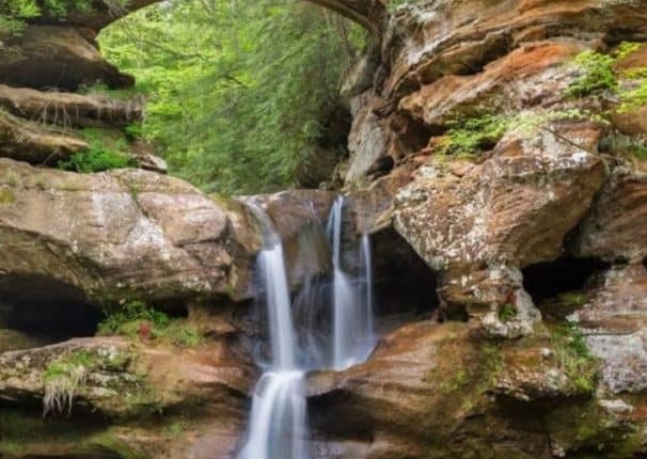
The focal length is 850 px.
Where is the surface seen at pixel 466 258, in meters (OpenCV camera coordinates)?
(1.79, 0.37, 10.59)

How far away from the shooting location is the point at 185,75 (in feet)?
73.3

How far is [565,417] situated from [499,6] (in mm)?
6445

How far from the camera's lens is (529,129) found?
1076 cm

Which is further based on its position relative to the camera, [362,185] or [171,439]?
[362,185]

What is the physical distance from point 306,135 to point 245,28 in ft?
14.9

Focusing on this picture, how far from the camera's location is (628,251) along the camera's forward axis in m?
11.0

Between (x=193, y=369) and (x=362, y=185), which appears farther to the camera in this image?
(x=362, y=185)

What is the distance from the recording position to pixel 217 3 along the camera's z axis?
24739 millimetres

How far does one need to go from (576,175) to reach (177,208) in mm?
5345

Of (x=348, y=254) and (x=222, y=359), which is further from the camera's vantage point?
(x=348, y=254)

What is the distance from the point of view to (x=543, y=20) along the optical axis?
40.7ft

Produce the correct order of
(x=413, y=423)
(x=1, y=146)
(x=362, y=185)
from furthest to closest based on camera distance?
(x=362, y=185)
(x=1, y=146)
(x=413, y=423)

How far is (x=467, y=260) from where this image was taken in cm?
1058

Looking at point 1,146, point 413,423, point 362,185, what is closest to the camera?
point 413,423

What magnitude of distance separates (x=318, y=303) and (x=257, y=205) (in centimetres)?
193

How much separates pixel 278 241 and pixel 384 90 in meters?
4.16

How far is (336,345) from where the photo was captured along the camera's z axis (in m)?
12.9

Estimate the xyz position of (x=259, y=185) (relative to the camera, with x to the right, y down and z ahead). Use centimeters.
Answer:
(-155, -108, 2069)

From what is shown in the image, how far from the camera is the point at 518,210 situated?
1053 cm

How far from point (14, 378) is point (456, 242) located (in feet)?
18.7

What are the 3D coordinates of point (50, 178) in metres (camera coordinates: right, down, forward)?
(-3.77, -0.70, 11.69)

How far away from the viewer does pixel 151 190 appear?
1189cm
